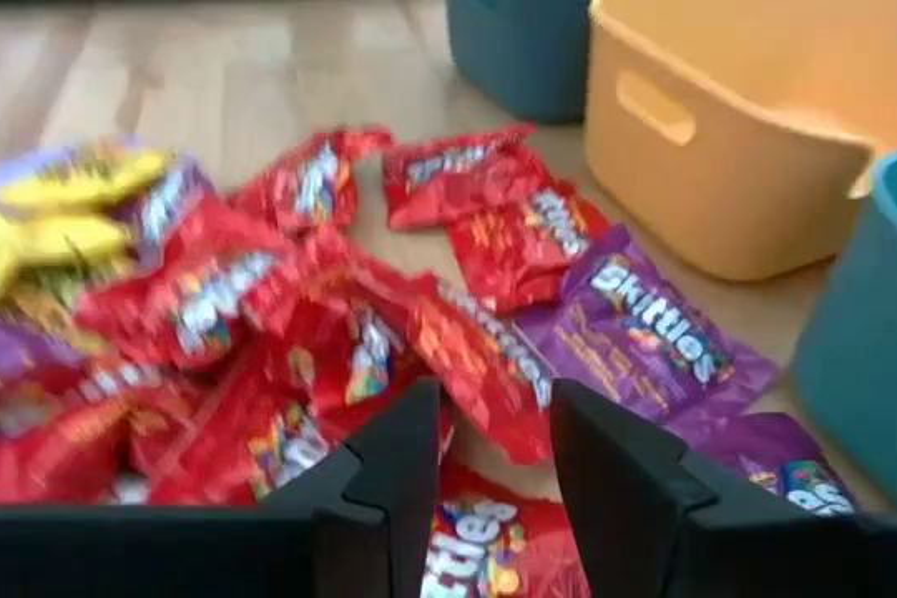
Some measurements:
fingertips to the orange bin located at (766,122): right 0.09 m, up 0.05 m and forward 0.09 m
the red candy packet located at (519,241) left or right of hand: right
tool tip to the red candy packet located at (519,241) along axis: 0.13 m
